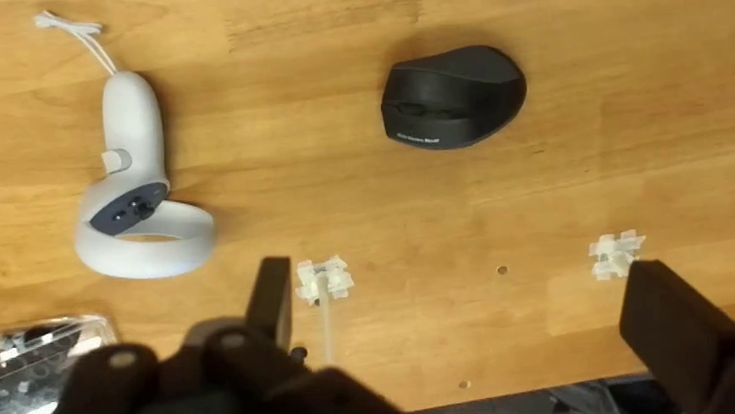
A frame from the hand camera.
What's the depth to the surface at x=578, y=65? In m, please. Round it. Depth: 0.46 m.
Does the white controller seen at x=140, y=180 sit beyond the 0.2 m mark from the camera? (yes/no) Yes
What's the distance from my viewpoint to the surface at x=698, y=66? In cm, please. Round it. Roughly 47 cm.
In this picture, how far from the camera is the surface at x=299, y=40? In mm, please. Approximately 422 mm.
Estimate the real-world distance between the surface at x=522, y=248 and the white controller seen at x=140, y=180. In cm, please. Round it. They're about 31 cm apart.
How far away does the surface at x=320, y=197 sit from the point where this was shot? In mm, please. Looks like 485 mm.
